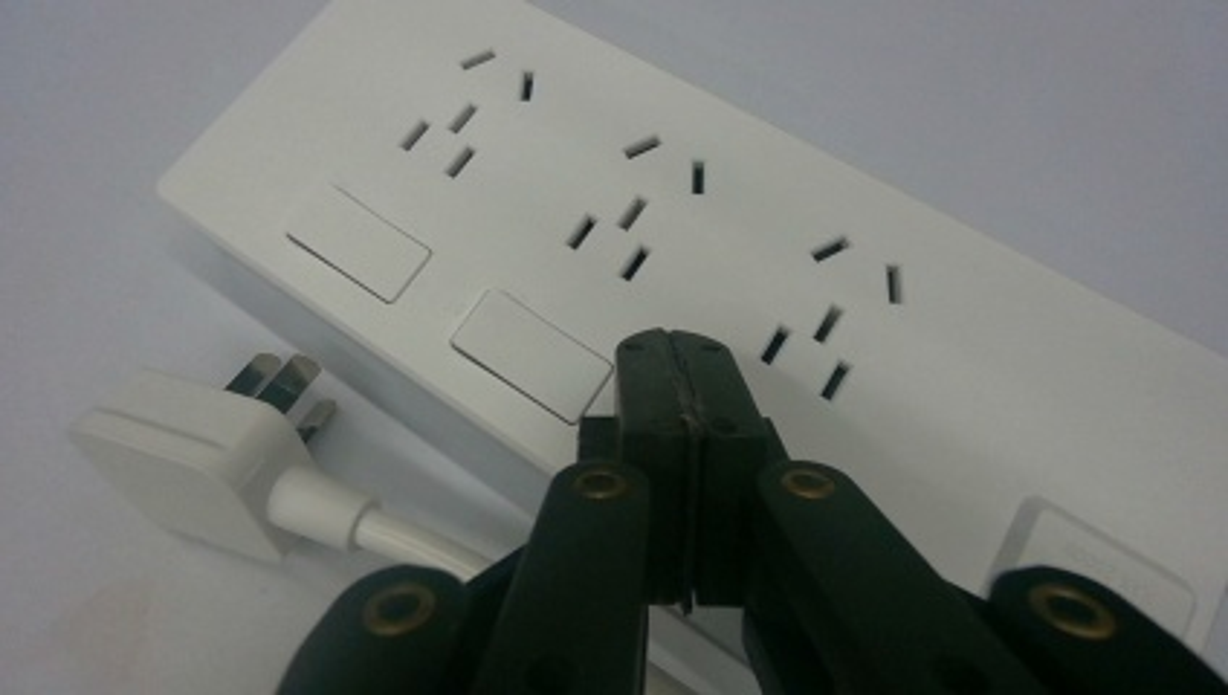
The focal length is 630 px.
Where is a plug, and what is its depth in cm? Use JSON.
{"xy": [198, 447], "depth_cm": 10.6}
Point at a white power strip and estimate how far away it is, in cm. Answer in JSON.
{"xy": [496, 195], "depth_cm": 13.1}
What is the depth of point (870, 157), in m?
0.16
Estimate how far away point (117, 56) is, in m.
0.18
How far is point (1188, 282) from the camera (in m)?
0.14
